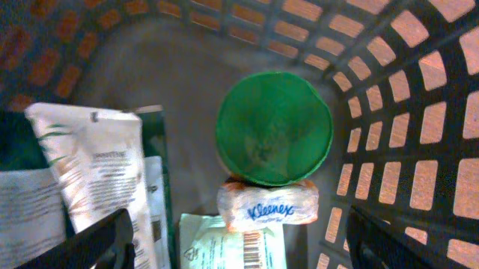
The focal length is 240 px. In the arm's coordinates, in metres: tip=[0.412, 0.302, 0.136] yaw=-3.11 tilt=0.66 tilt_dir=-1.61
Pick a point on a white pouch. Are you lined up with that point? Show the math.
White pouch: pixel (98, 164)
Spot straight below the gripper: (233, 211)
Error right in the picture ≈ -0.089 m
Error up in the picture ≈ 0.027 m
Picture right, in the arm's axes = (cos(yaw), sin(yaw)) = (cos(-3.11), sin(-3.11)) = (-1.000, -0.032)
Picture up, in the arm's axes = (-sin(yaw), cos(yaw)) = (0.032, -1.000)
Move = error right × picture right + error up × picture up = -0.089 × (-1.000, -0.032) + 0.027 × (0.032, -1.000) = (0.090, -0.024) m
New position = tip + move = (0.412, 0.302) + (0.090, -0.024) = (0.502, 0.278) m
Length of the move = √(0.090² + (-0.024)²) = 0.093 m
Lined up (within 0.02 m)? 0.093 ≥ 0.02, so no
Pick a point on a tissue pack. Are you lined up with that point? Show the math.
Tissue pack: pixel (267, 208)
Spot straight below the gripper: (233, 211)
Error right in the picture ≈ 0.019 m
Error up in the picture ≈ 0.002 m
Picture right, in the arm's axes = (cos(yaw), sin(yaw)) = (cos(-3.11), sin(-3.11)) = (-1.000, -0.032)
Picture up, in the arm's axes = (-sin(yaw), cos(yaw)) = (0.032, -1.000)
Move = error right × picture right + error up × picture up = 0.019 × (-1.000, -0.032) + 0.002 × (0.032, -1.000) = (-0.019, -0.003) m
New position = tip + move = (0.412, 0.302) + (-0.019, -0.003) = (0.393, 0.299) m
Length of the move = √((-0.019)² + (-0.003)²) = 0.019 m
Lined up (within 0.02 m)? 0.019 < 0.02, so yes
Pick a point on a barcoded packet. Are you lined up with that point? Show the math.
Barcoded packet: pixel (224, 245)
Spot straight below the gripper: (233, 211)
Error right in the picture ≈ -0.004 m
Error up in the picture ≈ -0.030 m
Picture right, in the arm's axes = (cos(yaw), sin(yaw)) = (cos(-3.11), sin(-3.11)) = (-1.000, -0.032)
Picture up, in the arm's axes = (-sin(yaw), cos(yaw)) = (0.032, -1.000)
Move = error right × picture right + error up × picture up = -0.004 × (-1.000, -0.032) + (-0.030) × (0.032, -1.000) = (0.003, 0.030) m
New position = tip + move = (0.412, 0.302) + (0.003, 0.030) = (0.415, 0.332) m
Length of the move = √(0.003² + 0.030²) = 0.030 m
Lined up (within 0.02 m)? 0.030 ≥ 0.02, so no
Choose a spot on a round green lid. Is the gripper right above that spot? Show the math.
Round green lid: pixel (273, 128)
Spot straight below the gripper: (233, 211)
Error right in the picture ≈ 0.021 m
Error up in the picture ≈ 0.045 m
Picture right, in the arm's axes = (cos(yaw), sin(yaw)) = (cos(-3.11), sin(-3.11)) = (-1.000, -0.032)
Picture up, in the arm's axes = (-sin(yaw), cos(yaw)) = (0.032, -1.000)
Move = error right × picture right + error up × picture up = 0.021 × (-1.000, -0.032) + 0.045 × (0.032, -1.000) = (-0.020, -0.046) m
New position = tip + move = (0.412, 0.302) + (-0.020, -0.046) = (0.392, 0.256) m
Length of the move = √((-0.020)² + (-0.046)²) = 0.050 m
Lined up (within 0.02 m)? 0.050 ≥ 0.02, so no
